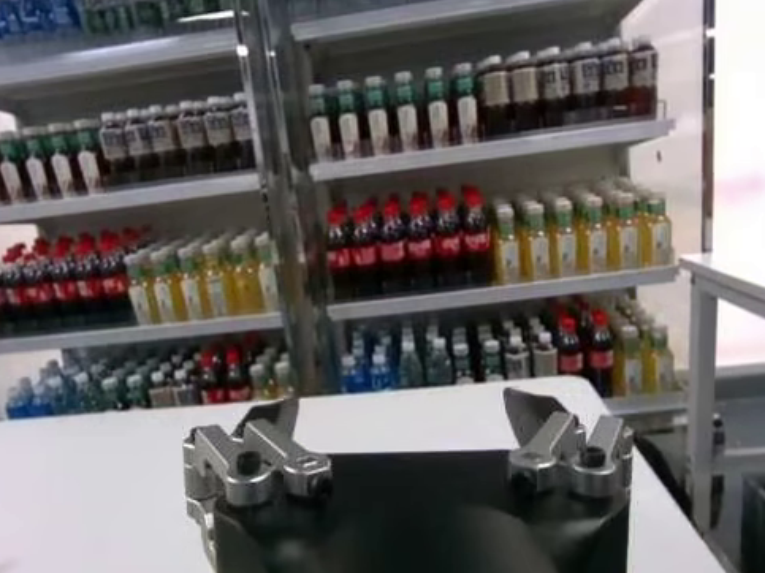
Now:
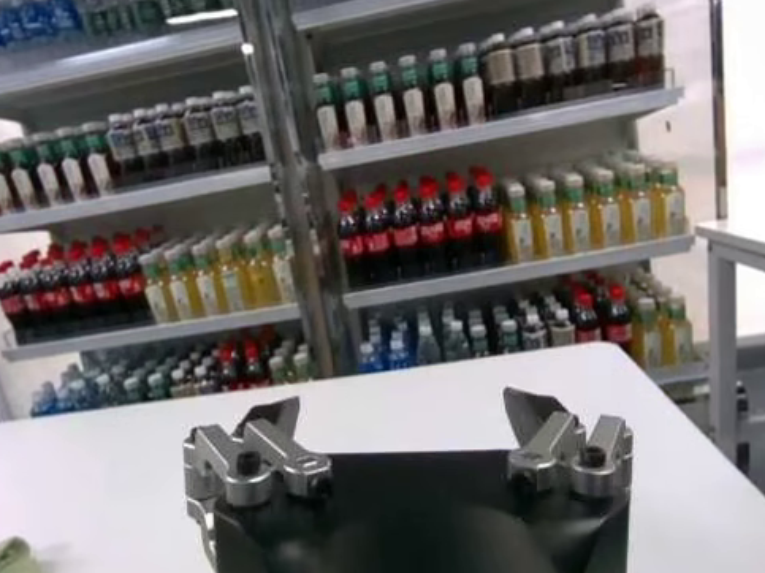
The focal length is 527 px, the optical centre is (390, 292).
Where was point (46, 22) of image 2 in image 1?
[44, 17]
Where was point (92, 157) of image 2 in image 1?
[82, 154]
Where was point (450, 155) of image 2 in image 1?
[442, 173]
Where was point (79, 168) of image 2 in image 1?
[69, 165]
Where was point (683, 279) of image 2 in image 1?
[667, 308]
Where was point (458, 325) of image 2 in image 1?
[441, 342]
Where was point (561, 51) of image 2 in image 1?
[556, 76]
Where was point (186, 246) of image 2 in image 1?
[173, 248]
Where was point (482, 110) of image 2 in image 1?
[475, 130]
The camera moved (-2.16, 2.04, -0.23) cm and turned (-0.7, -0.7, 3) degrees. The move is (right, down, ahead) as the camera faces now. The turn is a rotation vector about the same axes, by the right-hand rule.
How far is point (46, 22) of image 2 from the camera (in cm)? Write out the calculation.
In image 1: (44, 17)
Lens distortion: small
Corrected for the turn = (44, 17) rotated by (0.7, 0.7, -3) degrees = (37, 29)
Disparity in x = 37 - 46 = -9 px, too small to triangulate
Depth ≈ 133.7 cm
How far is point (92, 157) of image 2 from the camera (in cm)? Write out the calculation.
In image 1: (82, 154)
Lens distortion: small
Corrected for the turn = (82, 154) rotated by (0.7, 0.7, -3) degrees = (83, 164)
Disparity in x = 83 - 92 = -9 px, too small to triangulate
Depth ≈ 137.5 cm
